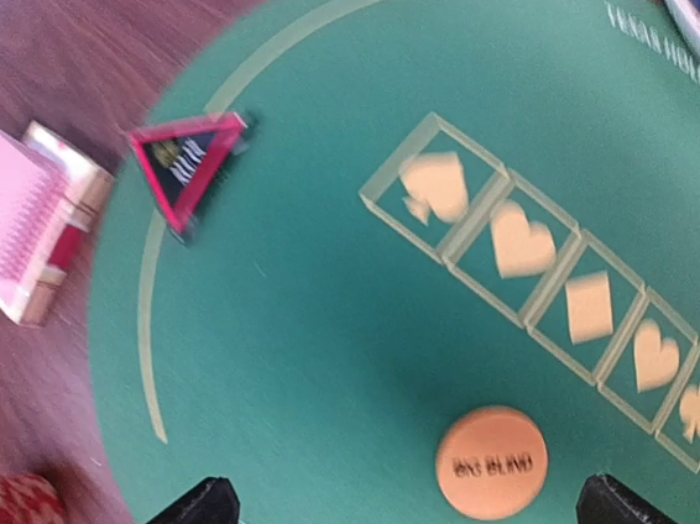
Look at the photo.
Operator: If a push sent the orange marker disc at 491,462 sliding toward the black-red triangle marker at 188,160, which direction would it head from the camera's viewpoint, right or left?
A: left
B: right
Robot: A: left
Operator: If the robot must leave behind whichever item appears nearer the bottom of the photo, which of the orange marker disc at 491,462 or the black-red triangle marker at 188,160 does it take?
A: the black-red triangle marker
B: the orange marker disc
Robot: A: the black-red triangle marker
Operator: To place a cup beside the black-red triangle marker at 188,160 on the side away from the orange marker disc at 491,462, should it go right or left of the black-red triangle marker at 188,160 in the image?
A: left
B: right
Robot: A: left
